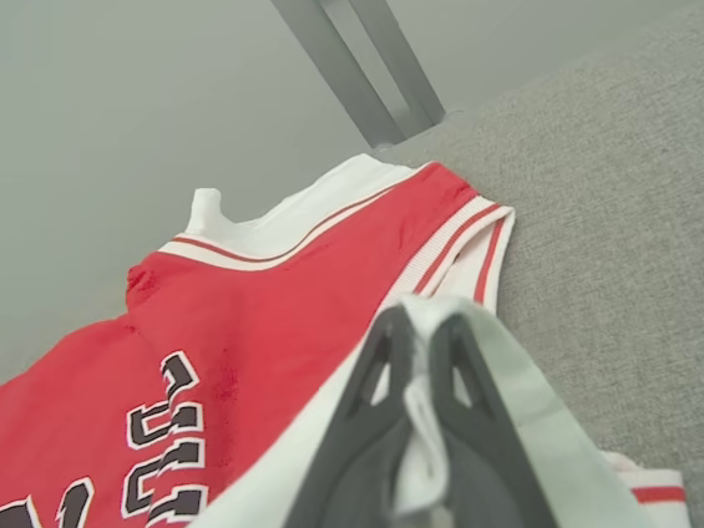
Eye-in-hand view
i need the depth for point 50,372
Tell me briefly. That's 366 mm.
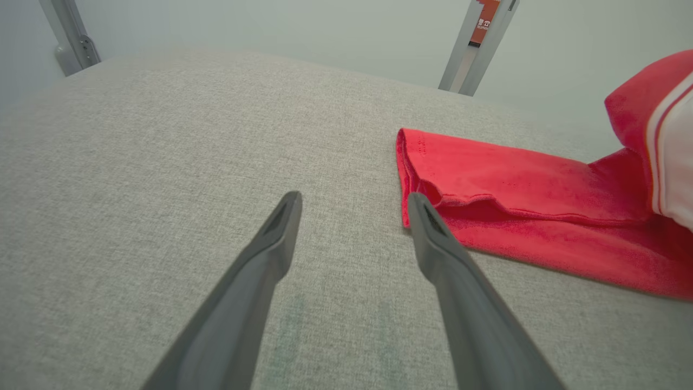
i need the depth for point 241,105
Tell me briefly. That's 264 mm.
